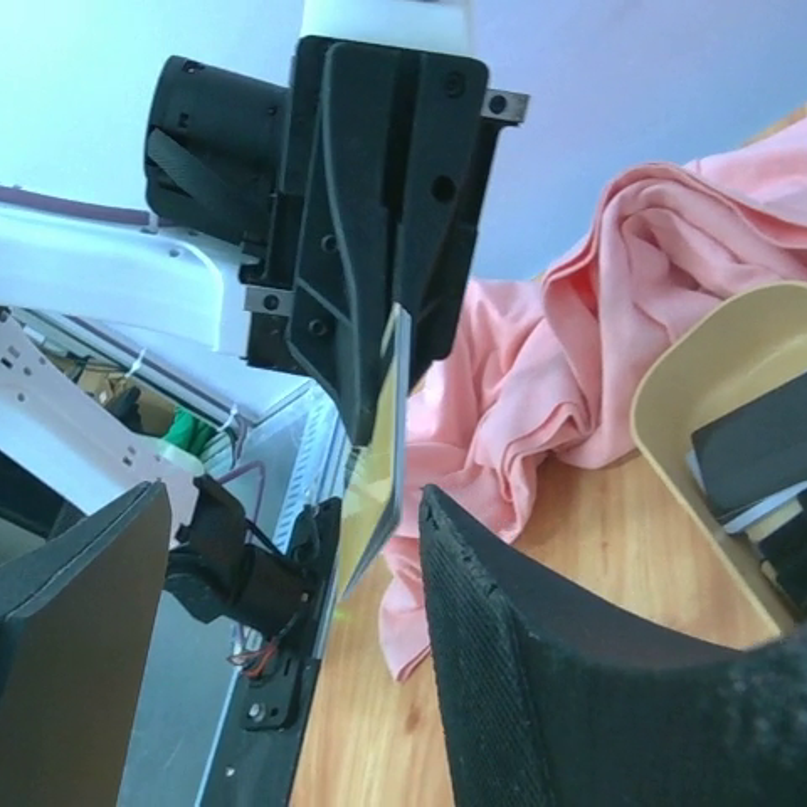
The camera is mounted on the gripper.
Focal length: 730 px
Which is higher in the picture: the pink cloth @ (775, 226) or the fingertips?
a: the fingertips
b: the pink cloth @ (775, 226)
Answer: b: the pink cloth @ (775, 226)
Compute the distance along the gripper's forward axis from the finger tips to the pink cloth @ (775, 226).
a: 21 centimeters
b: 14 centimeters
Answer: a: 21 centimeters
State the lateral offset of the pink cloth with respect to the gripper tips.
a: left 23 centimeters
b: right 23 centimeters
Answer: b: right 23 centimeters
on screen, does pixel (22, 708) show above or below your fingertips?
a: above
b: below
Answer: b: below
